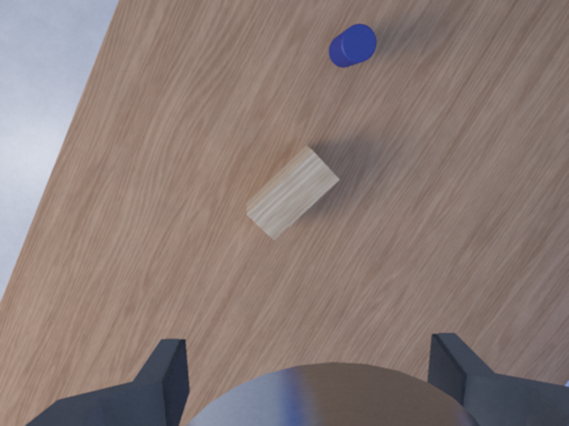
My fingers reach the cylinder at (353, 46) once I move 6.4 centimeters to the right, 15.1 centimeters up and 28.1 centimeters forward.
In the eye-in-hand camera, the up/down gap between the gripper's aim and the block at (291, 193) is 0.3 centimeters up.
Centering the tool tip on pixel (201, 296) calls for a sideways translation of 11.1 centimeters to the left.
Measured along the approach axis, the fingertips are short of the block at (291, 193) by 29.4 centimeters.
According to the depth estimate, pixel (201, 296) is 50.1 centimeters from the camera.
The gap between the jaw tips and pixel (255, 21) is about 38.5 centimeters.
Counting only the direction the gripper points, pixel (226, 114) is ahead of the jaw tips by 33.8 centimeters.
